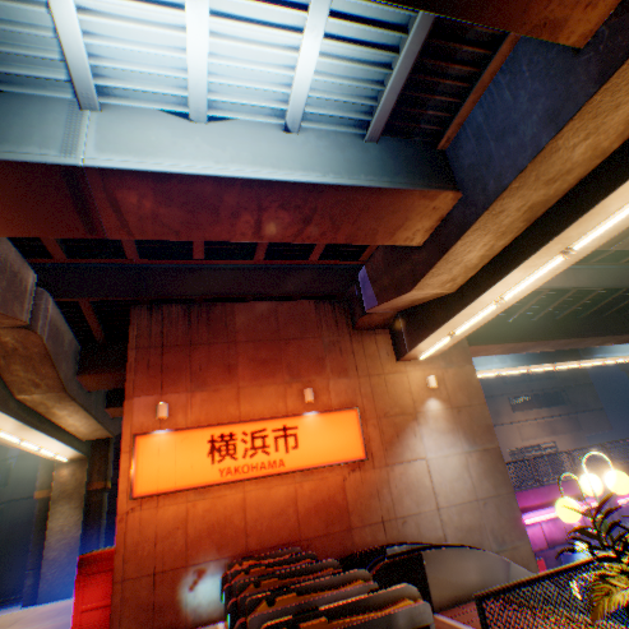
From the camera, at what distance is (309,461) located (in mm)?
12882

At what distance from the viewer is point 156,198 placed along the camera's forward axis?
7.56 metres

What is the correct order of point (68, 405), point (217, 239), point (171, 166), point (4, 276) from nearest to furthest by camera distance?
point (171, 166)
point (217, 239)
point (4, 276)
point (68, 405)

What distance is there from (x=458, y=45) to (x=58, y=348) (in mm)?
13986

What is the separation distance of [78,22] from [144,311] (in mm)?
9238

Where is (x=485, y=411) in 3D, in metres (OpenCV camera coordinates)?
(6.43, 3.58, 15.12)

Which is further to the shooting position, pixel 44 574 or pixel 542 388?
pixel 542 388

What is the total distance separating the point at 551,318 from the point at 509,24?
20879mm

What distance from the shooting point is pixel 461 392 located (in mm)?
15222

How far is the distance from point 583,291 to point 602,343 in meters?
6.70

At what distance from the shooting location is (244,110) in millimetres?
7841

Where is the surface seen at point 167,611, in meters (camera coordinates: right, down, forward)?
(-3.54, 7.24, 10.95)

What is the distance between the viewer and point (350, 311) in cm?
1547

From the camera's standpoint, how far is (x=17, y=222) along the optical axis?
7.75 m

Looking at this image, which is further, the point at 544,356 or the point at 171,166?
the point at 544,356

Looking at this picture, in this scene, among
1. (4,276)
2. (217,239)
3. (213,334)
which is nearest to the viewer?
(217,239)

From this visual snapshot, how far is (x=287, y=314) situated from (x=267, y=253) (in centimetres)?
274

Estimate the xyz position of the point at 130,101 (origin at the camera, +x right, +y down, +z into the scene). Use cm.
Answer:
(-329, -387, 737)

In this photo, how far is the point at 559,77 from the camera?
588cm

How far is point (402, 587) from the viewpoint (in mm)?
5272

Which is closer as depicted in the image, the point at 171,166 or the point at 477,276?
the point at 171,166

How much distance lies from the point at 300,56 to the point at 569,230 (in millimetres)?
6056

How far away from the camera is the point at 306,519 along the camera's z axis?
40.7ft
